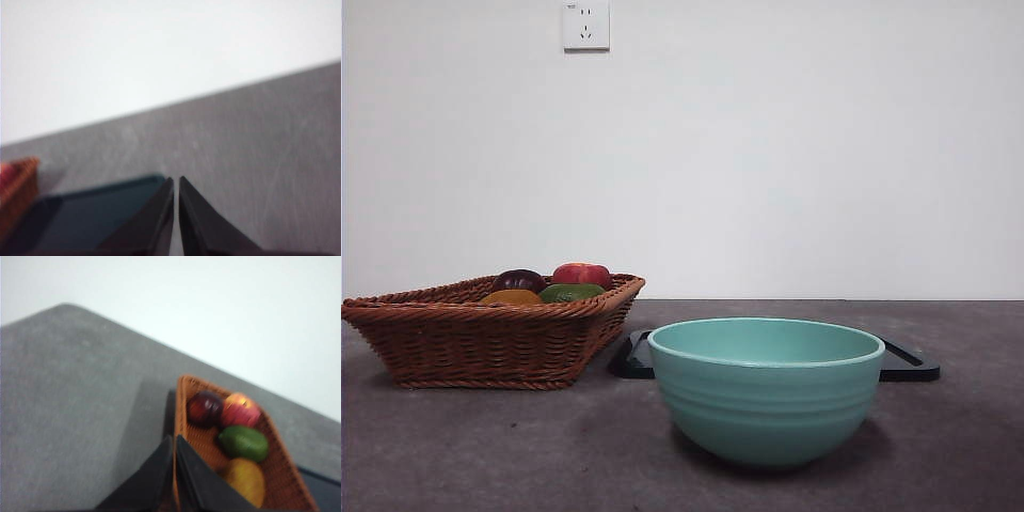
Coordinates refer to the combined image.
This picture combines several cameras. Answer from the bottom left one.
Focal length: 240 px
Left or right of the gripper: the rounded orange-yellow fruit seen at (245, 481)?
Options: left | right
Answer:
right
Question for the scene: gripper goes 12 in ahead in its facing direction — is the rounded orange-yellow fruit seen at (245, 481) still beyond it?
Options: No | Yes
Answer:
No
